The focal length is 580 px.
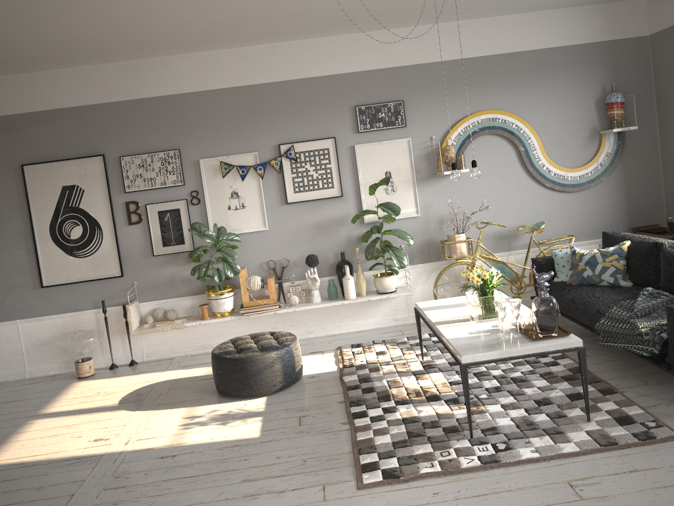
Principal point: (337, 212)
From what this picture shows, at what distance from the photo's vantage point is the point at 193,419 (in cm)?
423

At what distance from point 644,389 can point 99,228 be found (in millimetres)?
4911

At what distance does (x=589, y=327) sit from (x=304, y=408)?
226cm

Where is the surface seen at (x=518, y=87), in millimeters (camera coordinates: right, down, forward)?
(1858, -1282, 5966)

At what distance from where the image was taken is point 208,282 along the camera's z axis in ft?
19.4

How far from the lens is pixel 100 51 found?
5.26 m

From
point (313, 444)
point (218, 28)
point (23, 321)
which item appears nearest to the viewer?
point (313, 444)

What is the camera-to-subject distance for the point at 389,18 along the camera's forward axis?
5443mm

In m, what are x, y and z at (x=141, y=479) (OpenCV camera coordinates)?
(-1.15, 1.57, 3.43)

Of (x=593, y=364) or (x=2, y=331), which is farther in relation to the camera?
(x=2, y=331)

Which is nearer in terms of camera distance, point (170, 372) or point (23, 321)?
point (170, 372)

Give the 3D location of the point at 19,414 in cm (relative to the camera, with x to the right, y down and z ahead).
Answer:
(-263, 167, 482)

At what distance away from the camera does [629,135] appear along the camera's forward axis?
605cm

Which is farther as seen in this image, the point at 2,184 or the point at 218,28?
the point at 2,184

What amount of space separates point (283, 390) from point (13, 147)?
363 centimetres

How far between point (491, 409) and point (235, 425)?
5.67 feet

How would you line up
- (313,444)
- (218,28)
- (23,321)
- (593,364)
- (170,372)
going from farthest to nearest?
1. (23,321)
2. (170,372)
3. (218,28)
4. (593,364)
5. (313,444)

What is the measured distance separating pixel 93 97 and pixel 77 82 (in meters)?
0.21

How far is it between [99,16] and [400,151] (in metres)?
3.01

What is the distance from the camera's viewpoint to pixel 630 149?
607 cm

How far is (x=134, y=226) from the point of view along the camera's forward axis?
19.2 ft

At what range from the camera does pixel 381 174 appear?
233 inches

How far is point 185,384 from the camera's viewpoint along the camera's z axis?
5037 mm
